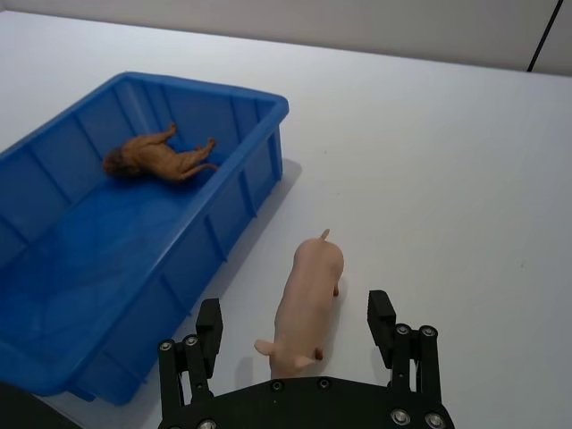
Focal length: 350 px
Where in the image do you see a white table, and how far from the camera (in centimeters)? (446, 179), 31 cm
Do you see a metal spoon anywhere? No.
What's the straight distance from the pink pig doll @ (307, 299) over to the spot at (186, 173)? The actual distance between the pink pig doll @ (307, 299) and the spot at (186, 173) is close to 17 cm.
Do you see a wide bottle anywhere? No.
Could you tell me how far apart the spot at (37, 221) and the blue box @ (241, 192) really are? The vector from the spot at (37, 221) to the blue box @ (241, 192) has a length of 17 cm.
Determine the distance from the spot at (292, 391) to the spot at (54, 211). The direct distance between the spot at (292, 391) and the spot at (54, 211) works out to 28 cm.
